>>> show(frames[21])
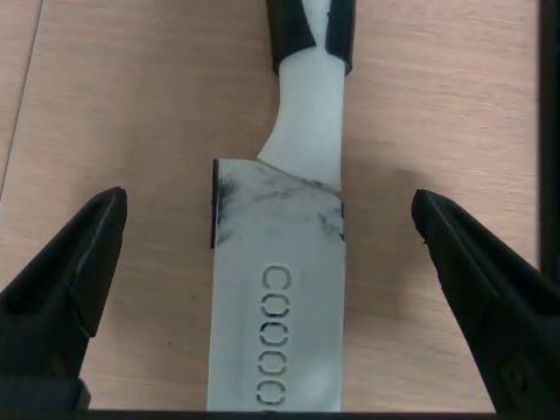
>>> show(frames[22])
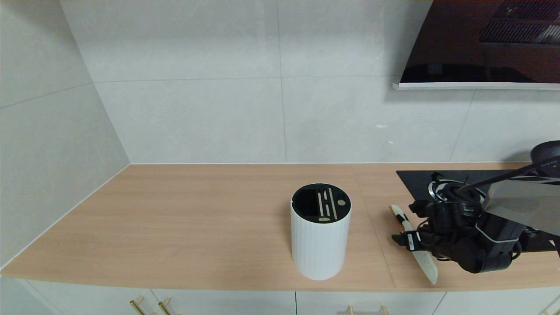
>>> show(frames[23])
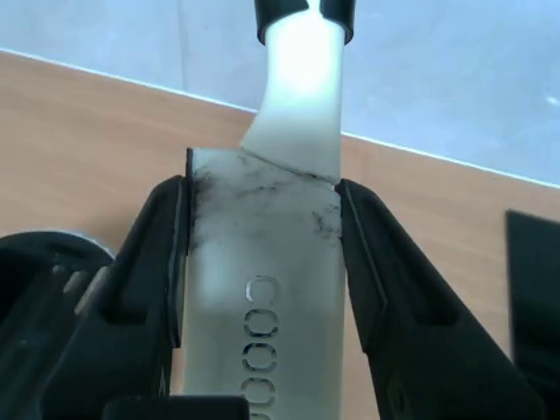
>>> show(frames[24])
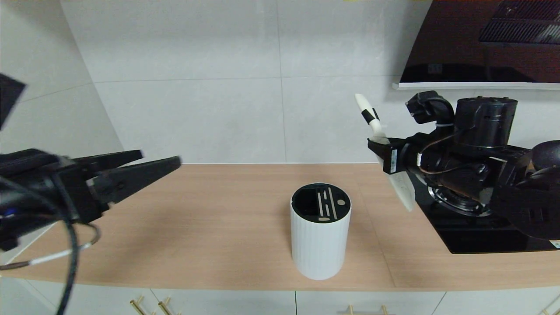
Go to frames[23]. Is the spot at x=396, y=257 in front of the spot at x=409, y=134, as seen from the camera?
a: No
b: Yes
b
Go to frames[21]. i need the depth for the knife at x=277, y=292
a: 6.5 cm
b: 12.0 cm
b
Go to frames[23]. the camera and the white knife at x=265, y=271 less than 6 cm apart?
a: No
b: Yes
a
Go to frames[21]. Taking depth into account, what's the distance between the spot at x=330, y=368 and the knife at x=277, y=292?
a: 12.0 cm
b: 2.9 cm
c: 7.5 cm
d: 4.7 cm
b
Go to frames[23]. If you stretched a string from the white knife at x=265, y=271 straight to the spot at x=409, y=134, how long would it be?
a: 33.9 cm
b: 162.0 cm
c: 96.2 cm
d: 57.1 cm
d
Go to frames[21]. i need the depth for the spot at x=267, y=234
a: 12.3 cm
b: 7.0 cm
a
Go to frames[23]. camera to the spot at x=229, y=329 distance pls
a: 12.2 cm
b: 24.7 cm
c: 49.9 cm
a
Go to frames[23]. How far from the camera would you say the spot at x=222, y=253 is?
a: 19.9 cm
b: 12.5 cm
b
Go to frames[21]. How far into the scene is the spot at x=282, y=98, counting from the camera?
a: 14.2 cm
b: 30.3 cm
a
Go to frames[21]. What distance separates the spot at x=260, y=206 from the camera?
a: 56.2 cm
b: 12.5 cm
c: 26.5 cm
b
